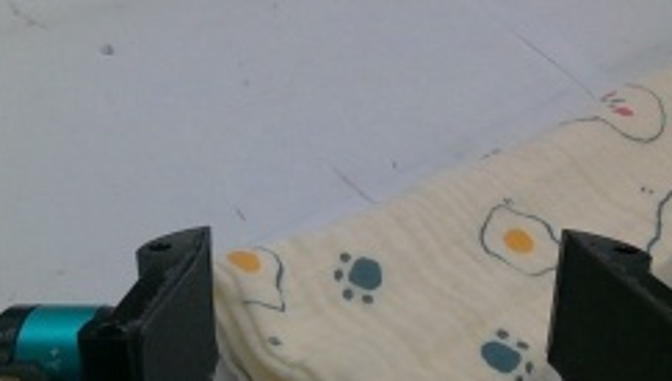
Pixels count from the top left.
| the spot at column 156, row 75 depth | 0.245 meters |
| depth to the spot at column 225, row 197 | 0.208 meters |
| 3D distance between the spot at column 225, row 197 and the spot at column 100, row 197 | 0.041 meters |
| distance from camera to the spot at column 106, row 84 | 0.236 meters |
| distance from camera to the spot at column 236, row 28 | 0.278 meters |
| the spot at column 593, row 26 depth (from camera) | 0.342 meters |
| the spot at column 100, row 197 camera range | 0.198 meters |
| distance from the spot at column 593, row 26 to the spot at column 156, row 75 | 0.240 meters |
